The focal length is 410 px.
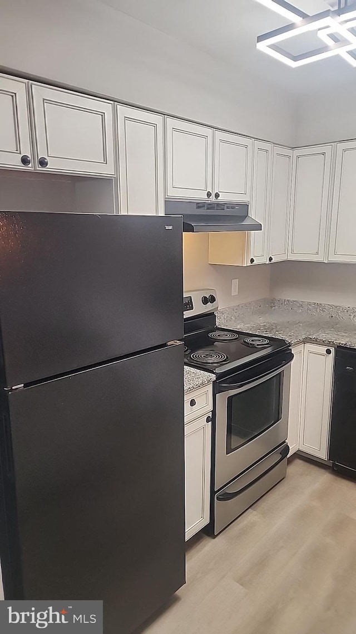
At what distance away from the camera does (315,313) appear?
3436mm

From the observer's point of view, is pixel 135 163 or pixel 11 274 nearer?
pixel 11 274

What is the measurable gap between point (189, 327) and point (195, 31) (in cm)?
164

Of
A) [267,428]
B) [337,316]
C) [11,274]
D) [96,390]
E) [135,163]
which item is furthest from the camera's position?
[337,316]

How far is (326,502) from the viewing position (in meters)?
2.59

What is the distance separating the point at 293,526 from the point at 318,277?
6.23 ft

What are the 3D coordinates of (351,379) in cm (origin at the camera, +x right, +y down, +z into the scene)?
(112, 40, 268)

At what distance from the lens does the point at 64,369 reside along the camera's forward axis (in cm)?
129

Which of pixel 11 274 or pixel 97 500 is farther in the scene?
pixel 97 500

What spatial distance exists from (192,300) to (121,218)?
1430mm

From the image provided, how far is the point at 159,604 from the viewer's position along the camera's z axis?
1.78 m

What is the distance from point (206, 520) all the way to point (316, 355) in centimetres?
129

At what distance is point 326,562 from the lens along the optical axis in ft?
6.98

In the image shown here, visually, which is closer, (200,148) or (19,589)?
(19,589)

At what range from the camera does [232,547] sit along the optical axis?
2238mm

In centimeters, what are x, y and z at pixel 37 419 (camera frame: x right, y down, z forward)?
(-42, 31, 125)

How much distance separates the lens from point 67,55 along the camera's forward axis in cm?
165

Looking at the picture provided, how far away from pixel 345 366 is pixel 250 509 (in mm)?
1082

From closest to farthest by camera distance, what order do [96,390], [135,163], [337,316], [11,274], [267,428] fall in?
[11,274] < [96,390] < [135,163] < [267,428] < [337,316]

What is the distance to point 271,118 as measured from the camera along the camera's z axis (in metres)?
2.86

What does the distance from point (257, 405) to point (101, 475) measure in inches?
49.0

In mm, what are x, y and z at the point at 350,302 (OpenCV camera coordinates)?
(1354, -111, 3246)

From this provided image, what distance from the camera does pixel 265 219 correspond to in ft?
9.59
